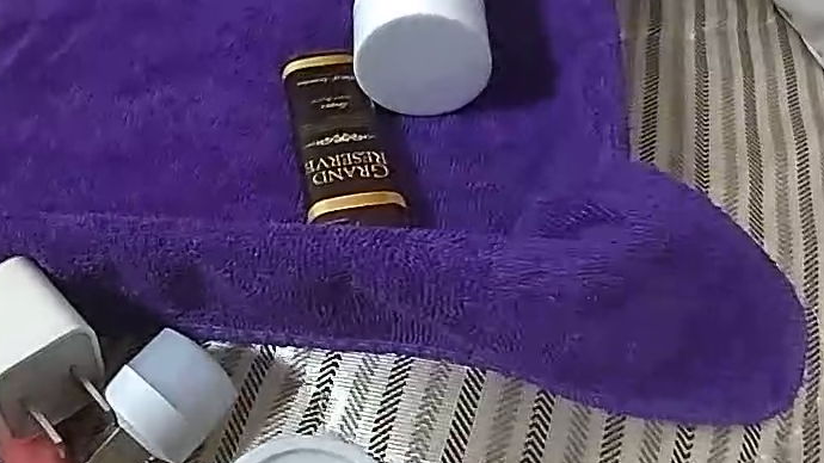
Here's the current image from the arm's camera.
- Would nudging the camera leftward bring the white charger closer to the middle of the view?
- Yes
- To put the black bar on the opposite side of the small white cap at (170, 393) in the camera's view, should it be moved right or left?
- Left
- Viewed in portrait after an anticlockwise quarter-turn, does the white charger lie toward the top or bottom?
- Bottom
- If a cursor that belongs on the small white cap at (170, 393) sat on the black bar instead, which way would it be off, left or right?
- Right
